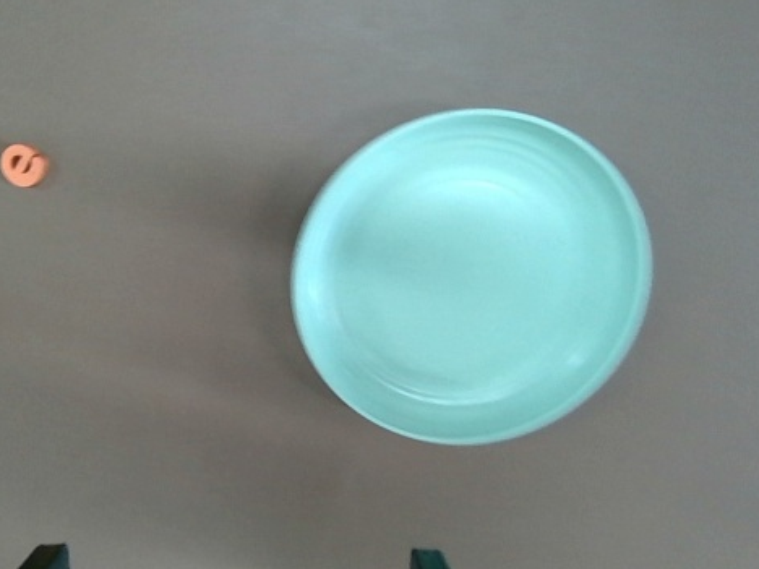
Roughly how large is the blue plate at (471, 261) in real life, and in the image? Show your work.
Physical span ≈ 20.0 cm
Opposite edges: (292, 277), (649, 277)
Span in pixels = 649 - 292 = 357 px
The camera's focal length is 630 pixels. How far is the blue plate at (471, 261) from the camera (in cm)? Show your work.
Depth = focal length · physical span / span in pixels = 630 · 20.0 / 357 = 35.3 cm
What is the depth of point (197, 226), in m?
0.392
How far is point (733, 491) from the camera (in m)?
0.411
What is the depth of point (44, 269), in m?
0.415
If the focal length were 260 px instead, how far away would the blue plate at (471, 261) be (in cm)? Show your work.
Depth = focal length · physical span / span in pixels = 260 · 20.0 / 357 = 14.6 cm
